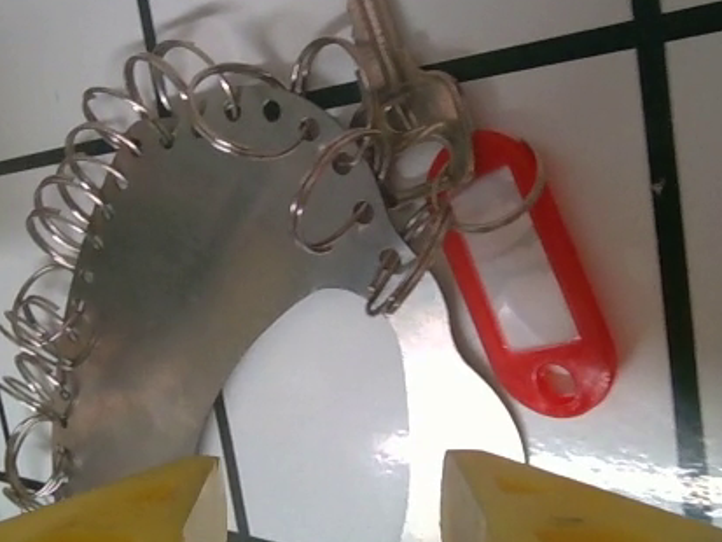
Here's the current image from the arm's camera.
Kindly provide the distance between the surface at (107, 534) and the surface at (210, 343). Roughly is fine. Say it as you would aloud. Nine centimetres
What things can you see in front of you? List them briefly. Curved metal plate, metal rings, key, red tag, tiled surface
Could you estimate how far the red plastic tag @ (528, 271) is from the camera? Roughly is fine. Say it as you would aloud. Twelve centimetres
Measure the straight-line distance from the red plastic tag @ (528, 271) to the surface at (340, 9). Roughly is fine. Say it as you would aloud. Six centimetres
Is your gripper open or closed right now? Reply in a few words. Open, fingers apart
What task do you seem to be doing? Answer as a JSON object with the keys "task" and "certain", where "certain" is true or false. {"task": "possibly reaching for the metal key holder or something attached to it", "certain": false}
